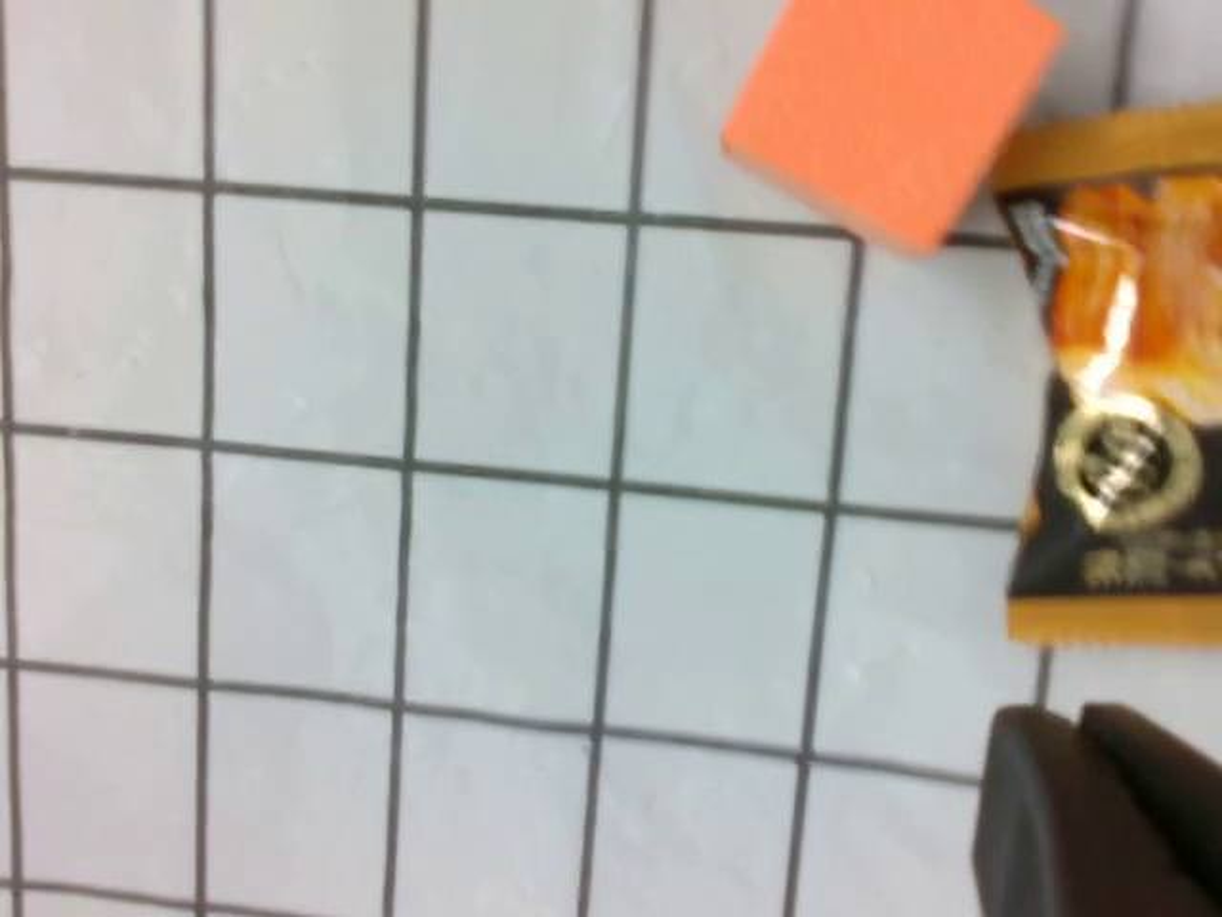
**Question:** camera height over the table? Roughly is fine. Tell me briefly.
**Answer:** The lens's height over the table is 0.21 meters.

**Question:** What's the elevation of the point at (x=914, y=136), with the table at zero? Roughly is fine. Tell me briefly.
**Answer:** Relative to the table, the height of the point at (x=914, y=136) is 0.03 meters.

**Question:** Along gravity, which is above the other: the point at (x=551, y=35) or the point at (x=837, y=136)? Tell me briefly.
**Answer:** Of the point at (x=551, y=35) and the point at (x=837, y=136), the point at (x=837, y=136) is higher.

